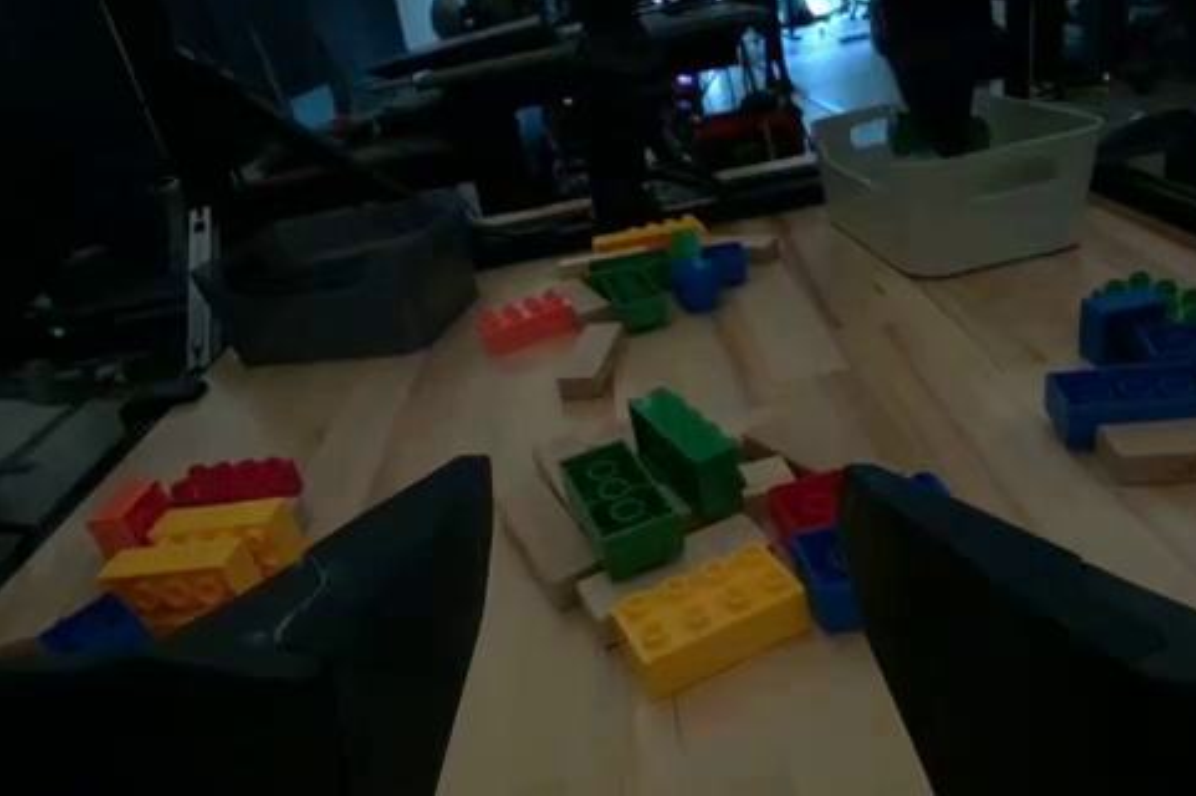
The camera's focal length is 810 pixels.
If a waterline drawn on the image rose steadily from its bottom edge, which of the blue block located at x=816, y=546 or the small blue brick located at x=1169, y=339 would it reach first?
The blue block
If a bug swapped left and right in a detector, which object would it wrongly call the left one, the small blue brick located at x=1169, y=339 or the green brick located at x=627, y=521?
The small blue brick
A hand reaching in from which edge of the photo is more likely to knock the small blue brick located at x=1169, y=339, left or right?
Right
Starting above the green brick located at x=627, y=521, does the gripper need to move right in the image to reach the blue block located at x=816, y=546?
Yes
